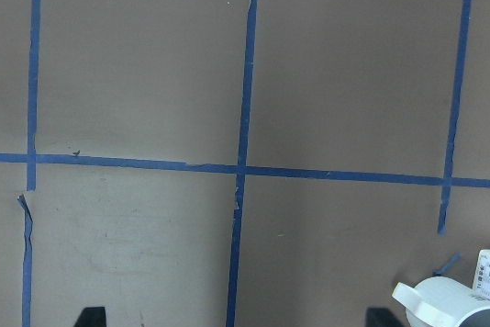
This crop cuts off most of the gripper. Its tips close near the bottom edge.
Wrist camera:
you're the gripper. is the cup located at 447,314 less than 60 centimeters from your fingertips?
yes
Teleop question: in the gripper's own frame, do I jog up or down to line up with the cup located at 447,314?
down
